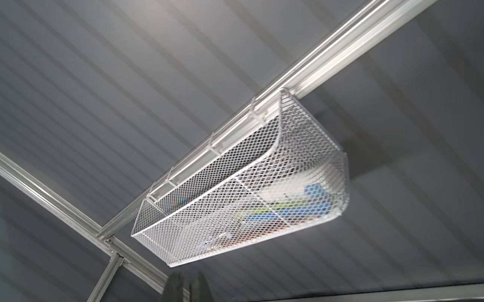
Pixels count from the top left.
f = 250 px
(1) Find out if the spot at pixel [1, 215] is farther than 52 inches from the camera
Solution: no
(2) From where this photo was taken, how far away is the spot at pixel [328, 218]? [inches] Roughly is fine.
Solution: Roughly 12 inches from the viewpoint.
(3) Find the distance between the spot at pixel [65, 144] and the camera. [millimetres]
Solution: Looks like 561 millimetres.
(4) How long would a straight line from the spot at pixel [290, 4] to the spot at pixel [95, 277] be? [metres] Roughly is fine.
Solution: They're about 0.90 metres apart.
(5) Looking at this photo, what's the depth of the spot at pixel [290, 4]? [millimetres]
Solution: I'd say 291 millimetres.
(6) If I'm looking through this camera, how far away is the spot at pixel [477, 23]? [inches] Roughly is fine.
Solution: That's 11 inches.
